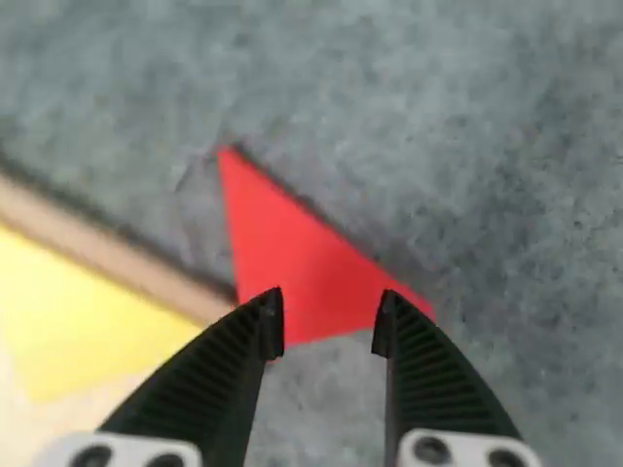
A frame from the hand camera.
Seen from the camera, the red triangle located at (292, 258) lies at a depth of 163 millimeters.
Point (191, 101) sits 154 millimeters from the camera.
Going straight from point (191, 101) to point (404, 277) covers 101 millimeters.
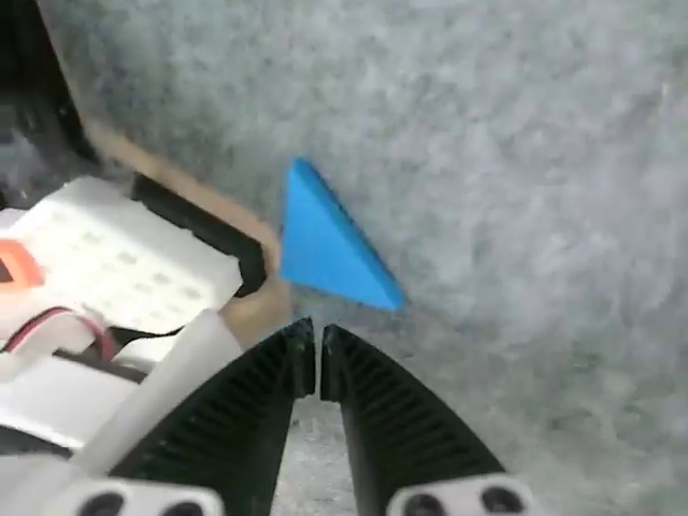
Seen from the camera, the blue triangle located at (328, 246) lies at a depth of 125 millimeters.
Point (95, 488) sits 71 millimeters from the camera.
Going straight from the blue triangle located at (328, 246) to point (126, 192) covers 65 millimeters.
